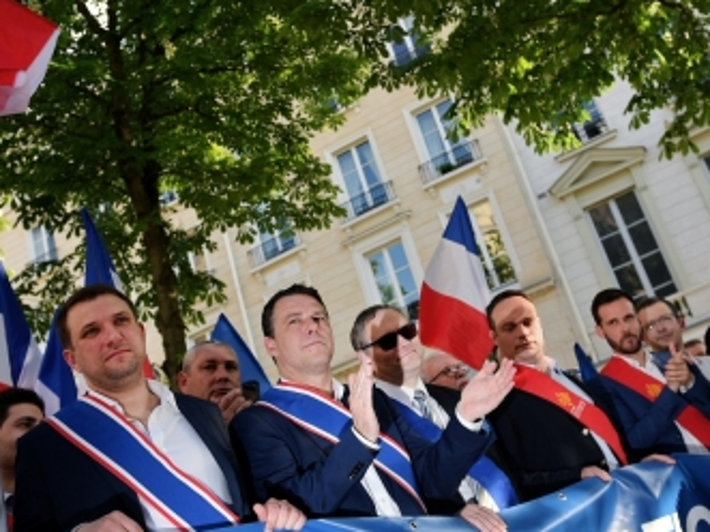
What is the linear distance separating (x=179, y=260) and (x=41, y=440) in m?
10.1

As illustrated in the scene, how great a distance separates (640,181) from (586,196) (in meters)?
1.39

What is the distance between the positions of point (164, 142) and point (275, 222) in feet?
10.4

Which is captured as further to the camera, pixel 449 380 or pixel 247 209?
pixel 247 209

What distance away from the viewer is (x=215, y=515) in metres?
3.23

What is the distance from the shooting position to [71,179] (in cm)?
1147

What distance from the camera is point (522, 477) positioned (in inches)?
184

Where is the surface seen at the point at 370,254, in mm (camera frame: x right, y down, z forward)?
(424, -322, 24598)

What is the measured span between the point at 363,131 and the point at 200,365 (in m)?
19.4

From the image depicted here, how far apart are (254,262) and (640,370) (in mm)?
21527

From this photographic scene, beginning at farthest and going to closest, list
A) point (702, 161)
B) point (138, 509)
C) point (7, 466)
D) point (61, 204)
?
point (702, 161) > point (61, 204) > point (7, 466) > point (138, 509)

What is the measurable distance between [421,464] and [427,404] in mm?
883

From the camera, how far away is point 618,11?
9.16 m

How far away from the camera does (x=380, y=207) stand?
2416 centimetres

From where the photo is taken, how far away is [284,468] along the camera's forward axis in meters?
3.57

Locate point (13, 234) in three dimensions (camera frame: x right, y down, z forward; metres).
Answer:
(-11.43, -1.05, 31.23)

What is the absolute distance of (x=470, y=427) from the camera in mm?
3680

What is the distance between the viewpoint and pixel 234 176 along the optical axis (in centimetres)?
1235

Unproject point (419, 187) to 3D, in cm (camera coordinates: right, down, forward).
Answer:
(172, -208, 2382)

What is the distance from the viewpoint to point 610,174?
20.4m

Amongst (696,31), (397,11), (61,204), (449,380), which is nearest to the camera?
(449,380)

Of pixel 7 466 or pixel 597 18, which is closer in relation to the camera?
pixel 7 466

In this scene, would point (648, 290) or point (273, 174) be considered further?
point (648, 290)
